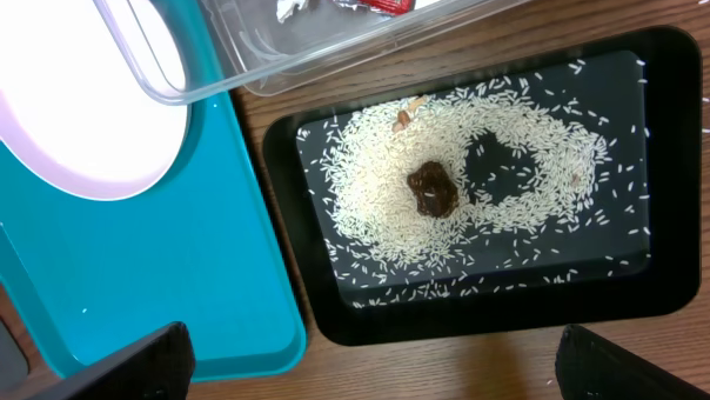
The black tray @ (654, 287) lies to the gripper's right.
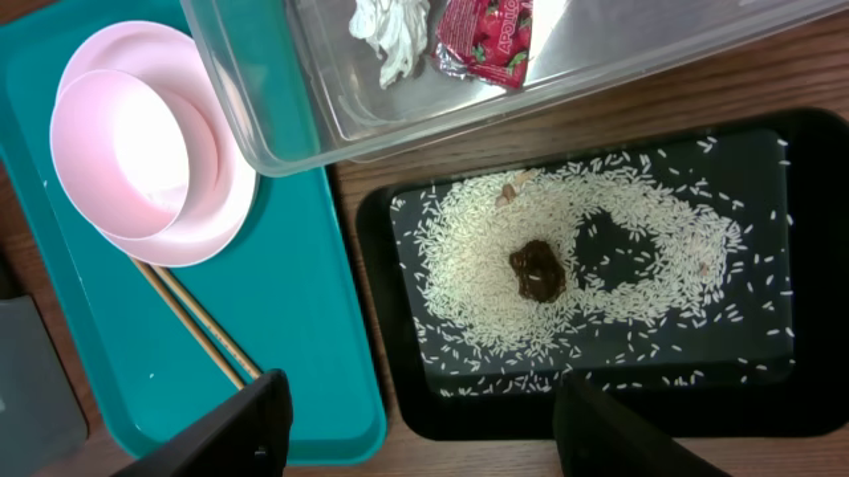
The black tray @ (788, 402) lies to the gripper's right.
